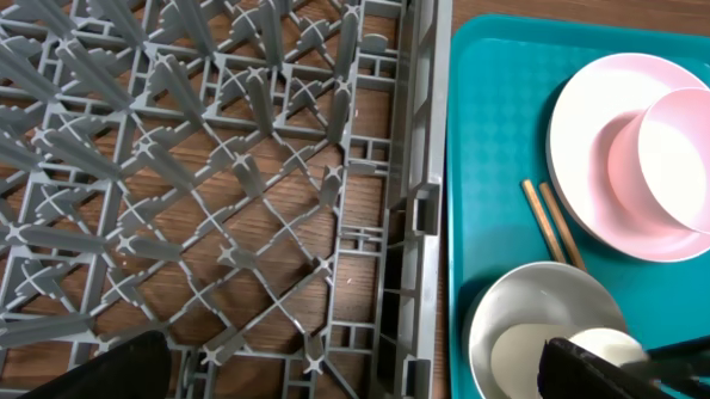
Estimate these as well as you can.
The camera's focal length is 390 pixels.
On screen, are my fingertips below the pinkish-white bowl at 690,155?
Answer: yes
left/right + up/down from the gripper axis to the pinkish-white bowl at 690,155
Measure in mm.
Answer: right: 306 millimeters; down: 33 millimeters
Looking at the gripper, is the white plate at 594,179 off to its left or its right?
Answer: right
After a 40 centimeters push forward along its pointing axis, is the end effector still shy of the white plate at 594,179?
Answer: no
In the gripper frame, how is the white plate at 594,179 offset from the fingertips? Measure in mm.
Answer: right: 207 millimeters; down: 46 millimeters; forward: 244 millimeters
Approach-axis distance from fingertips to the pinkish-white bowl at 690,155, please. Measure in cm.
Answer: roughly 27.0 centimeters
